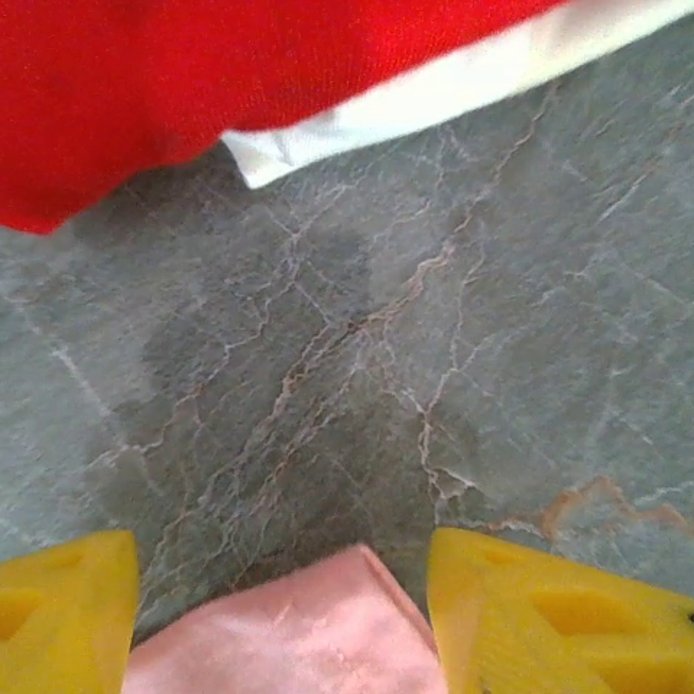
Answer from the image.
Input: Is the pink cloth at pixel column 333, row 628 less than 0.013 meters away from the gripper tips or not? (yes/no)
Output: No.
